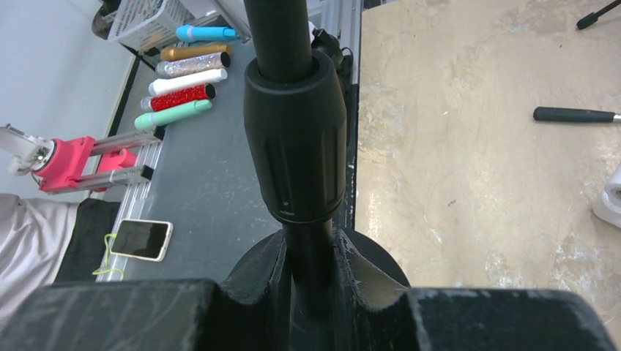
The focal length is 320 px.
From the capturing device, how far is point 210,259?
0.58 m

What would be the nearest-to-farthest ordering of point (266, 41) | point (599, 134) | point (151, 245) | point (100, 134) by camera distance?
point (266, 41) → point (599, 134) → point (151, 245) → point (100, 134)

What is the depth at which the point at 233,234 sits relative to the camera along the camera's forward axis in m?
0.58

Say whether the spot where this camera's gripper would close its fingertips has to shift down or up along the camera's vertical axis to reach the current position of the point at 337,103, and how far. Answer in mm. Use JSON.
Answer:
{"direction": "up", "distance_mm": 45}

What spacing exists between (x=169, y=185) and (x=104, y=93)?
232.2 cm

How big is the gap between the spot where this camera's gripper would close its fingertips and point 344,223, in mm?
352

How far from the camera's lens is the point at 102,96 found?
246.0 centimetres

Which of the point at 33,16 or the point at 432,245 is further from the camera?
the point at 33,16

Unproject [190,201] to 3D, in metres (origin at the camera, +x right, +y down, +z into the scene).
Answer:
(-0.264, 0.045, 0.662)

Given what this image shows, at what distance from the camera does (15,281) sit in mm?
773

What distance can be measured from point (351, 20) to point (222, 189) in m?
0.44

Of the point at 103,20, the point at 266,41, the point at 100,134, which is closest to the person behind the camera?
the point at 266,41

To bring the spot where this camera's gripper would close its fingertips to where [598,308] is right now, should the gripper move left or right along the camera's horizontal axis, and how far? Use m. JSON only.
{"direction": "right", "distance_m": 0.032}

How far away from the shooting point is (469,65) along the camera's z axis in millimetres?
507

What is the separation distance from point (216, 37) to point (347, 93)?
0.46 meters

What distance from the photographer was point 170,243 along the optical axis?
0.64 meters

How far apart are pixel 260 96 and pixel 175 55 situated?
0.91 meters

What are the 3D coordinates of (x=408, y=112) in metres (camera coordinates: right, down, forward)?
(0.151, -0.110, 0.523)

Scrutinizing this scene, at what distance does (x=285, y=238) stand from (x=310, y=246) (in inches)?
0.42

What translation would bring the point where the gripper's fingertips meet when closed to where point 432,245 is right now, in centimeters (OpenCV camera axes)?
(15.9, 6.2, 28.0)

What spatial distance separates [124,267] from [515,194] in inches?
29.10

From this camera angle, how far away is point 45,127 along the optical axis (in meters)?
2.07

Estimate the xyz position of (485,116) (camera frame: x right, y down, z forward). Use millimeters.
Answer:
(248, -93, 462)

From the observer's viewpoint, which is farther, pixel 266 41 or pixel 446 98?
pixel 446 98

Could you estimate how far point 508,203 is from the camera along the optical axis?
15.99 inches

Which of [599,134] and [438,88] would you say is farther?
[438,88]

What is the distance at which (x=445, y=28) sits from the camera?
555mm
